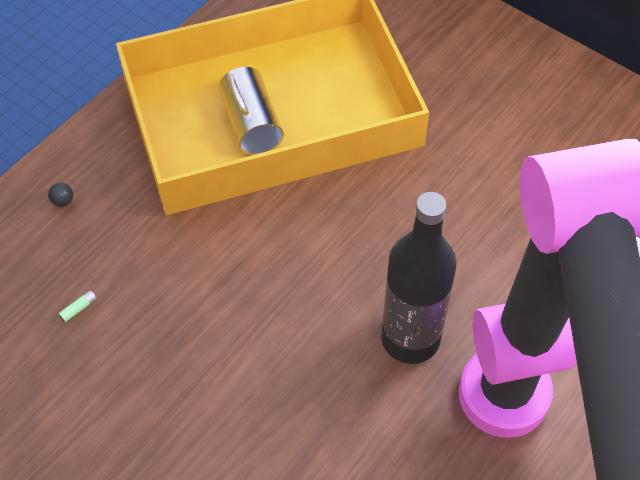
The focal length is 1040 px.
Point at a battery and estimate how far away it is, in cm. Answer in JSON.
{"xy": [77, 306], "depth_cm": 133.7}
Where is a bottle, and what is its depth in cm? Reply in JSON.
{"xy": [418, 286], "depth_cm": 114.7}
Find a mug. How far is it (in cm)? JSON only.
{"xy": [250, 111], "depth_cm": 143.7}
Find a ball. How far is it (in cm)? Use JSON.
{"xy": [60, 194], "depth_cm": 140.9}
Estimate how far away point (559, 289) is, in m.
0.973
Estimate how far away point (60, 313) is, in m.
1.331
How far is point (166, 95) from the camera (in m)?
1.537
